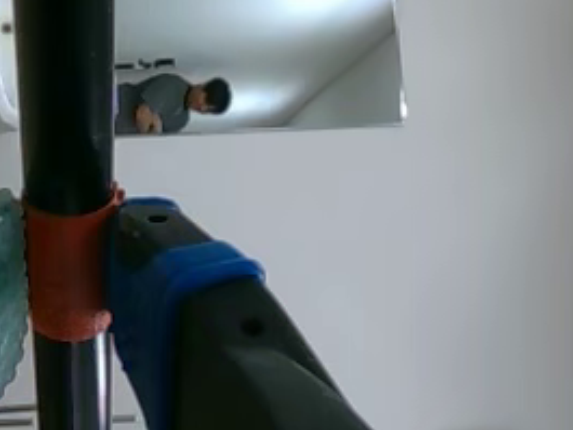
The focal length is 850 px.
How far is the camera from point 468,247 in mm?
2481

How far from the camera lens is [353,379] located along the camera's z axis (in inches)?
94.99

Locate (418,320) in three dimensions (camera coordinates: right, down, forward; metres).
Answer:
(0.357, 0.294, 2.451)

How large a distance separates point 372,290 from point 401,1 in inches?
32.66

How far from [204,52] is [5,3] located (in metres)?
0.594

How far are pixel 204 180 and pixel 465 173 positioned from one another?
73.5 centimetres

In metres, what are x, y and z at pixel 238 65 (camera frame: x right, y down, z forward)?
(-0.141, -0.430, 2.448)

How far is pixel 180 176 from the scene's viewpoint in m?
2.398

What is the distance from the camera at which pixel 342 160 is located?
2.454 m

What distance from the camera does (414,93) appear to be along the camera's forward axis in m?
2.486

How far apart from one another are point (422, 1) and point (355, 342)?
3.246 feet

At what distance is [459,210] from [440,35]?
502 millimetres

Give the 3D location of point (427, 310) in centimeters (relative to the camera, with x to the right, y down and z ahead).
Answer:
(38.1, 26.4, 245.6)

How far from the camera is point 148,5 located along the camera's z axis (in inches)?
95.12

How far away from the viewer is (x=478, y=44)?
98.99 inches

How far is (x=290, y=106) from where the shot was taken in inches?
96.96

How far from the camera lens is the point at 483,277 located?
2.481 meters
